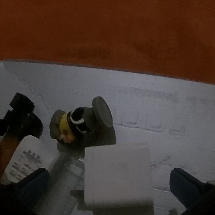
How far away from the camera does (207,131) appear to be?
0.715 ft

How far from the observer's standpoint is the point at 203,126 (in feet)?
0.726

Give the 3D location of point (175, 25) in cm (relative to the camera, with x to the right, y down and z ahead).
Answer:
(11.0, -13.6, 32.2)

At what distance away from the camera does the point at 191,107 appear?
0.235 m

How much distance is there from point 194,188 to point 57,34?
351mm

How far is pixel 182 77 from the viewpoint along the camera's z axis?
278mm

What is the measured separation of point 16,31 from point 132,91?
30.1 cm

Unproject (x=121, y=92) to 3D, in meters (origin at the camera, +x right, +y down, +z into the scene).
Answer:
(0.017, -0.018, 0.260)

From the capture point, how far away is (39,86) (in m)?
0.290

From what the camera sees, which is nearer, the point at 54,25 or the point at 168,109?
the point at 168,109

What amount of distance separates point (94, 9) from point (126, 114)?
0.239 m

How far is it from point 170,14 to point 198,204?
337 mm

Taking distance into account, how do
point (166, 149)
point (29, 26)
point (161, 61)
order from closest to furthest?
1. point (166, 149)
2. point (161, 61)
3. point (29, 26)

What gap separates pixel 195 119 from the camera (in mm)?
227

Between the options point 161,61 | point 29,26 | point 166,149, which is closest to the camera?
point 166,149

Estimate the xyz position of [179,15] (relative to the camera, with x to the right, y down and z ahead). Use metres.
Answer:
(0.121, -0.160, 0.331)

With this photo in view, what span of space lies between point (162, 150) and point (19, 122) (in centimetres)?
16.7

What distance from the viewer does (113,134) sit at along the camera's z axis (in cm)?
23.7

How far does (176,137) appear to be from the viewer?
22.2 centimetres

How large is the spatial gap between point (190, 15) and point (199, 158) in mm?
248

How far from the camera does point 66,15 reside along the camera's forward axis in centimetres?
38.8

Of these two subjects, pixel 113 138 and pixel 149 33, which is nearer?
pixel 113 138

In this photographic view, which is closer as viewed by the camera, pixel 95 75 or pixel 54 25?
pixel 95 75
